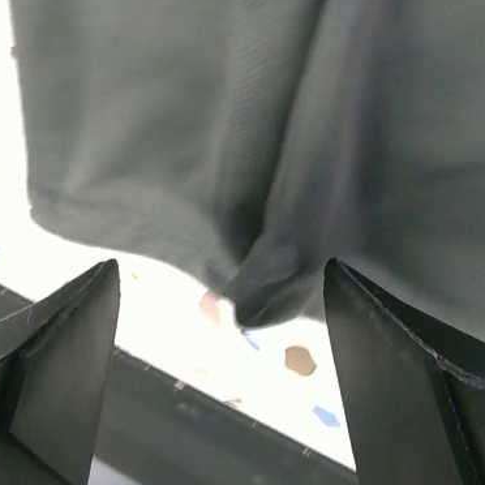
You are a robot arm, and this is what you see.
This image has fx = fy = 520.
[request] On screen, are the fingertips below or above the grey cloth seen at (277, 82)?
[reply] below
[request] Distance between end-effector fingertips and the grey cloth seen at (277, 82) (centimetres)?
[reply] 5.6 centimeters
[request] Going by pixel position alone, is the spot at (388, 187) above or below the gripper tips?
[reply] above
